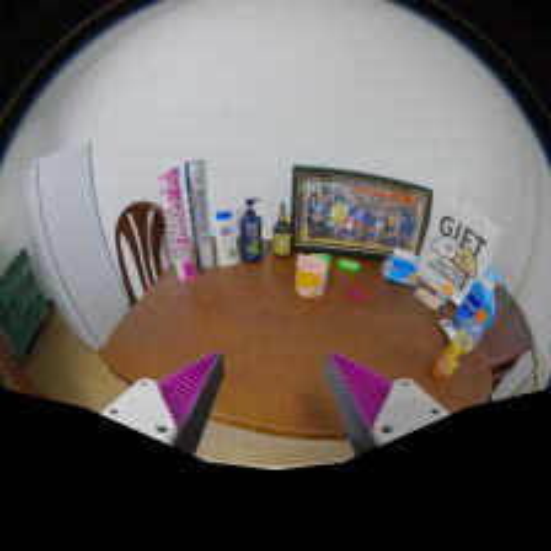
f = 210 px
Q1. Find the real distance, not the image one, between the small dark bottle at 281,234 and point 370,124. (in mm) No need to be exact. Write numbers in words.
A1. six hundred eighteen millimetres

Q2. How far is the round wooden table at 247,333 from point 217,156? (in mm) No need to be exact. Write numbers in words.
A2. seven hundred sixty-five millimetres

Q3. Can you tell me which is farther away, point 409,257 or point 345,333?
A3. point 409,257

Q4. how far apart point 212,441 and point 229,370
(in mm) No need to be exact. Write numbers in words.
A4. one thousand one hundred thirty-eight millimetres

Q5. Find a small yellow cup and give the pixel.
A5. 311,274

